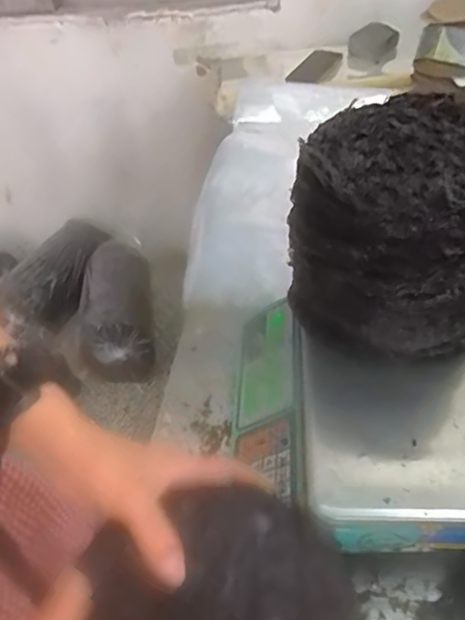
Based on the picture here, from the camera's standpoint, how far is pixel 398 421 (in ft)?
1.698

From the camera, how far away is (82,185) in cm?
177.6

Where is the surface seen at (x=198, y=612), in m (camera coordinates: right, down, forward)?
(-0.021, 0.188, 0.313)

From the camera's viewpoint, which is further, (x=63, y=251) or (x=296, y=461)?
(x=63, y=251)

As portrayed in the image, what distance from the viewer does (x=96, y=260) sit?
1775mm

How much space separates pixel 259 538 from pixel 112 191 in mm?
1580

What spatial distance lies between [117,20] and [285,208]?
2.739 ft

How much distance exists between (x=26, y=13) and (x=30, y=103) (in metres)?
0.231

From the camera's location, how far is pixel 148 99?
1.548 meters

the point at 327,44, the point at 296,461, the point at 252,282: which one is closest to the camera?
the point at 296,461

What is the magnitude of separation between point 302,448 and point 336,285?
6.25 inches

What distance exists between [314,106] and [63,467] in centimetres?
104.9

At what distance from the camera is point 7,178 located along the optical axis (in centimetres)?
179.1

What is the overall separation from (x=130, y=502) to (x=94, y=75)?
4.974 feet

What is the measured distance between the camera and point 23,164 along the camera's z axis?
1.768m

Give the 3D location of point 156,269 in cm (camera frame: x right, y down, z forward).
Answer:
(-24.9, -12.6, 180.2)

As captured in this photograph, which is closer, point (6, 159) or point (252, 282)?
point (252, 282)

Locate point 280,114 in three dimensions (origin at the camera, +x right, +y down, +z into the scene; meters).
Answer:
(0.102, -0.405, 1.195)

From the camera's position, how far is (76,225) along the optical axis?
1833 mm

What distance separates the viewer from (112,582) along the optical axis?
1.022ft

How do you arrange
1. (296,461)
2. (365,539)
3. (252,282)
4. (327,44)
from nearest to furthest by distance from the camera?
1. (365,539)
2. (296,461)
3. (252,282)
4. (327,44)

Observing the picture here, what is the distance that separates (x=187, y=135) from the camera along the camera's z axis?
1.545 meters
